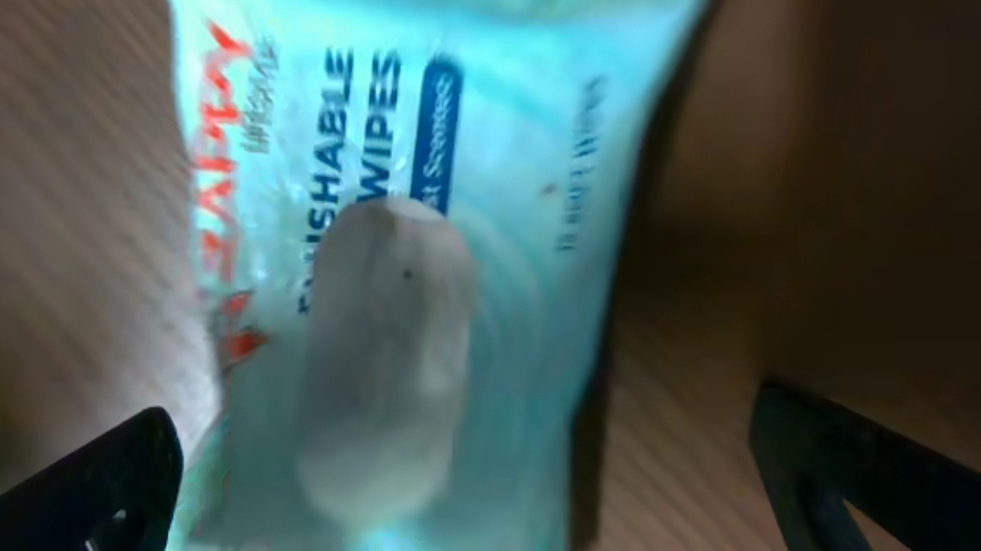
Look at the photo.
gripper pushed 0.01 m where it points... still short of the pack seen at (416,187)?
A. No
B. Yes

B

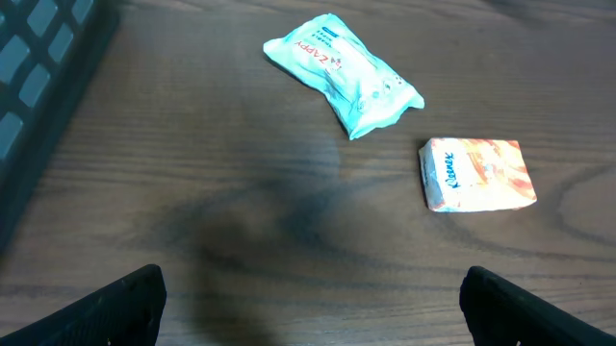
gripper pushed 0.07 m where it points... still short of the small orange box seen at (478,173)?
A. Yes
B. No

A

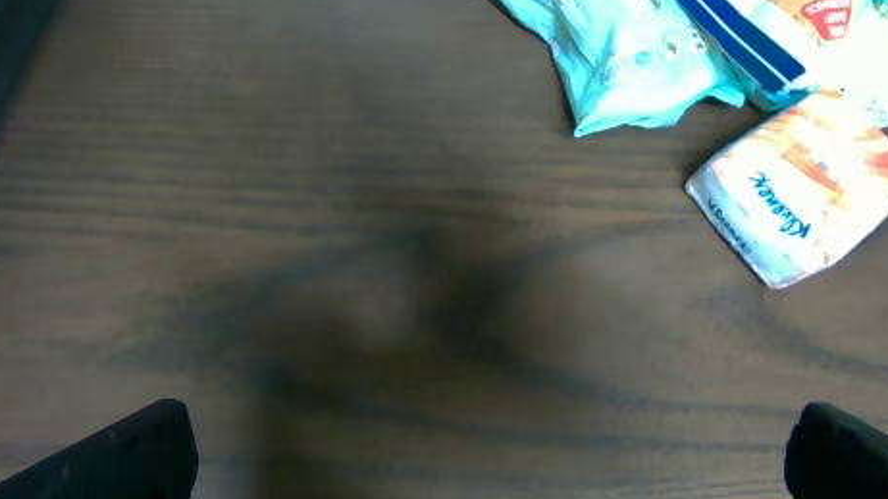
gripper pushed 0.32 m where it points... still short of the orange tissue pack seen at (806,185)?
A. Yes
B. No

B

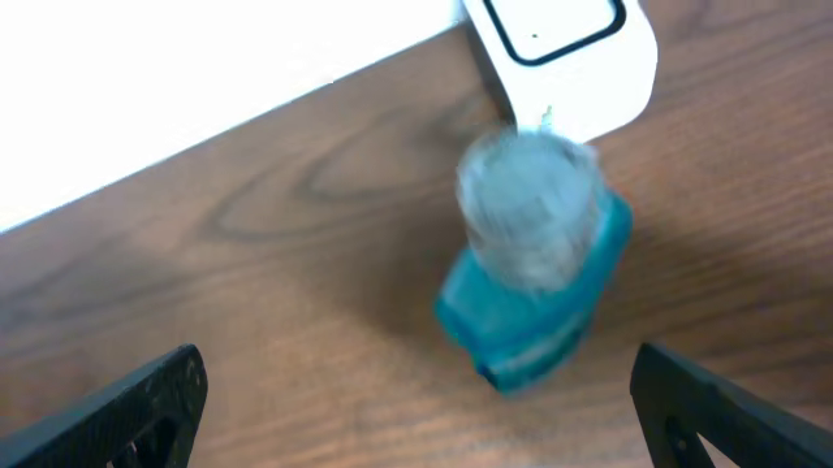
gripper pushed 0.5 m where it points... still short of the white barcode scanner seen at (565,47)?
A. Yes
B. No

B

